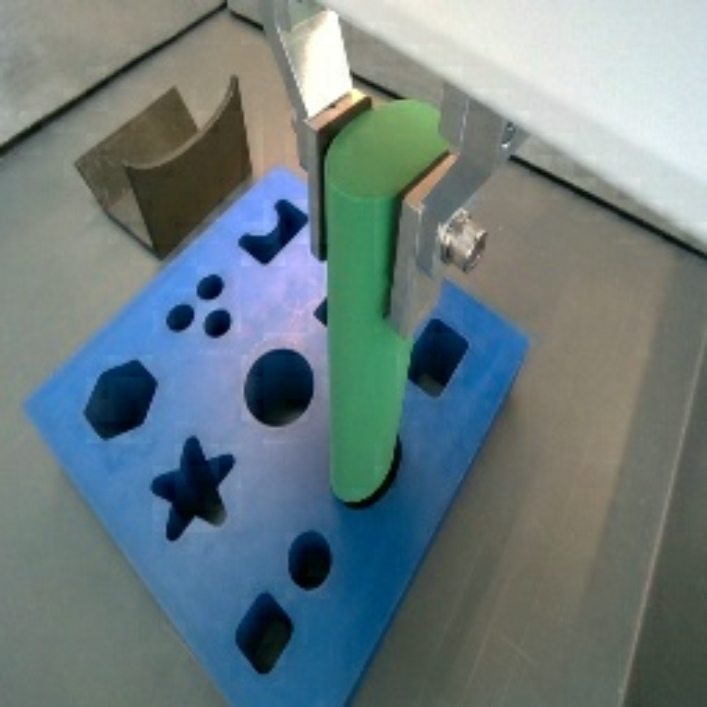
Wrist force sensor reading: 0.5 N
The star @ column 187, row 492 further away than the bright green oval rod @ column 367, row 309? Yes
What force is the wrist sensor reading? 0.5 N
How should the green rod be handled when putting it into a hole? Hold it firmly and upright, line it up with the matching hole, and lower it gently.
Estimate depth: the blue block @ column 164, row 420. 25.6 cm
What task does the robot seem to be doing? It seems to be fitting a peg into a matching hole in a board, or taking it out.
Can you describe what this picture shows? A metal gripper holds a green rod at a blue board with holes of various shapes, on a grey surface with a brownish, curved-edged bracket-like piece nearby.
